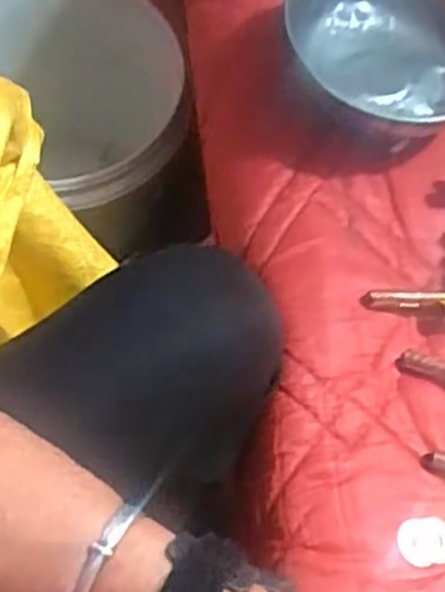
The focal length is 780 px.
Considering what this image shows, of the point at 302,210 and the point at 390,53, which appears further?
the point at 390,53

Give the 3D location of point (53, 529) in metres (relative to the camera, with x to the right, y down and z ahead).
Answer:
(-0.066, 0.091, 0.299)

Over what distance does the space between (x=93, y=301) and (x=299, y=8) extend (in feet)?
0.81

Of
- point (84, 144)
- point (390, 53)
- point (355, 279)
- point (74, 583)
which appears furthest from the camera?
point (84, 144)

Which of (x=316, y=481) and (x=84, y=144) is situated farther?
(x=84, y=144)

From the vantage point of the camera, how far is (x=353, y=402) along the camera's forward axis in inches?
16.48

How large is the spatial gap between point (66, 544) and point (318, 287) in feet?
0.69

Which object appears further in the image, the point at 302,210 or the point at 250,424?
the point at 302,210

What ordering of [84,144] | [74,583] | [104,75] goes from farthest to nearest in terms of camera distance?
[84,144]
[104,75]
[74,583]

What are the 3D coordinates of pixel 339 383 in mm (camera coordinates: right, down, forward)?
(63, 48, 420)

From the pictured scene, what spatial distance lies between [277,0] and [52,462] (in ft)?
1.23

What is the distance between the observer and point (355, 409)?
16.40 inches

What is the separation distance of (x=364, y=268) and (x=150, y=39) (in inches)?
19.56

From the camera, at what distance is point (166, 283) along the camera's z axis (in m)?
0.39

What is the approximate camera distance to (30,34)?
860 mm

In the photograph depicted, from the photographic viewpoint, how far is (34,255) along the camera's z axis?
565mm

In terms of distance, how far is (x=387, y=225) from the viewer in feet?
1.55

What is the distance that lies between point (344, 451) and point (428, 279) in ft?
0.40

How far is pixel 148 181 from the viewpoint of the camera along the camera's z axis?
718mm

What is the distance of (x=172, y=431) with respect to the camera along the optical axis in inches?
16.35

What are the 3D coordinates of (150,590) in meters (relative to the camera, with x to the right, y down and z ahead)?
(-0.027, 0.111, 0.287)

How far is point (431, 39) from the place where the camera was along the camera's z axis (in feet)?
1.72

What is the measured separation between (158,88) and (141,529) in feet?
2.25
